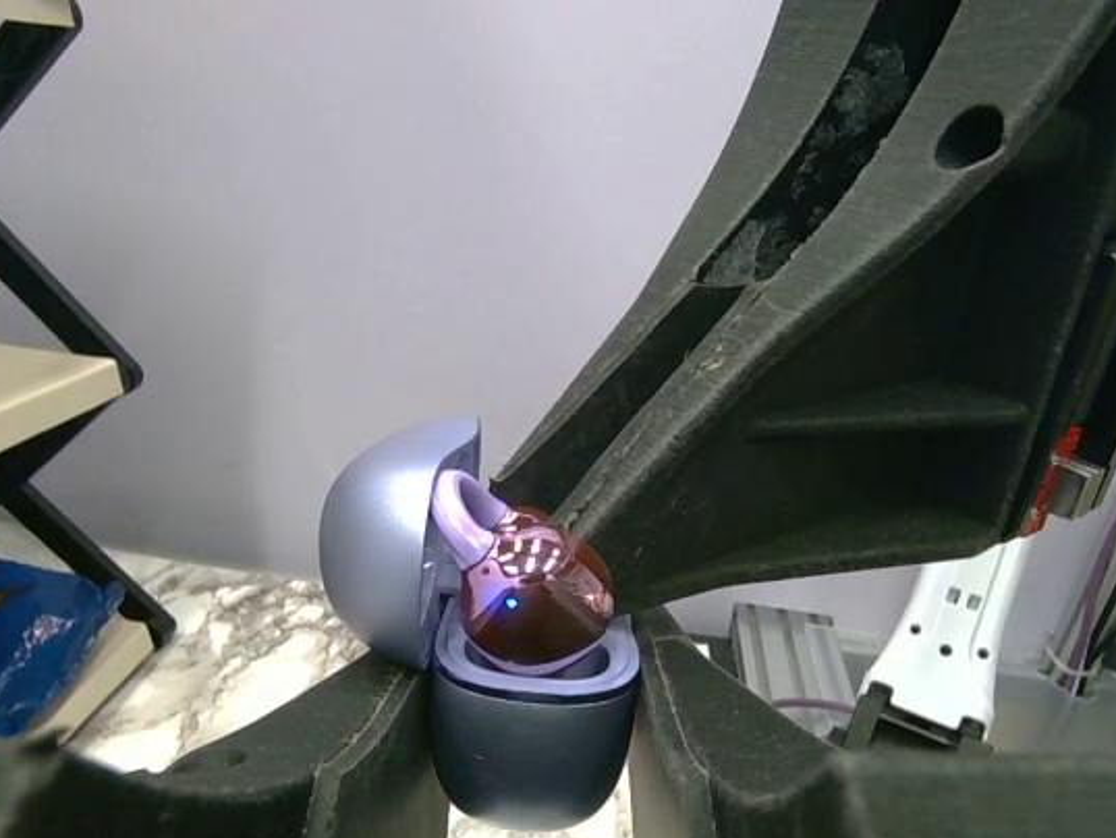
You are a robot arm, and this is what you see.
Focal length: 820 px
- Length of the earbud at (538, 590) (longest side)?
A) 2.6 cm
B) 1.3 cm
- A)
- More than 3 cm wide: is that true of the earbud at (538, 590)?
A) No
B) Yes
- A)
- Quick one: depth of the lid at (386, 565)?
A) 9.4 cm
B) 4.6 cm
- A)
